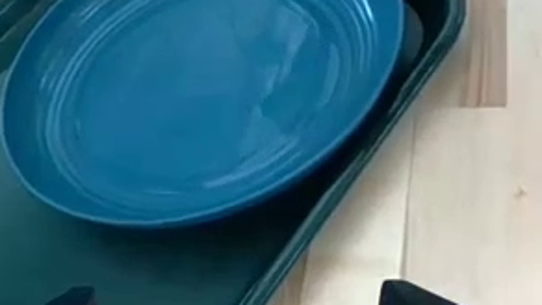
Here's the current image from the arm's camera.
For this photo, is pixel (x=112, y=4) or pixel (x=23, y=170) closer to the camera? pixel (x=23, y=170)
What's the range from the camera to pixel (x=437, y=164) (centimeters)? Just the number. 32
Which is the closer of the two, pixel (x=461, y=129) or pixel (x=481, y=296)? pixel (x=481, y=296)
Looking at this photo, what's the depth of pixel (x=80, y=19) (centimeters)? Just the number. 42
